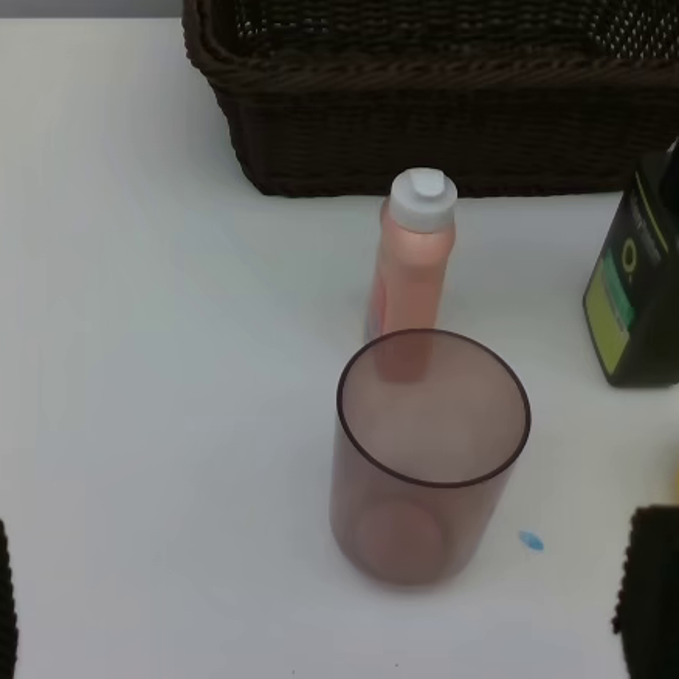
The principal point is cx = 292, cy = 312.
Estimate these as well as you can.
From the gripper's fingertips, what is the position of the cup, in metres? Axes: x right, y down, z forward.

(0.052, 0.018, 0.248)

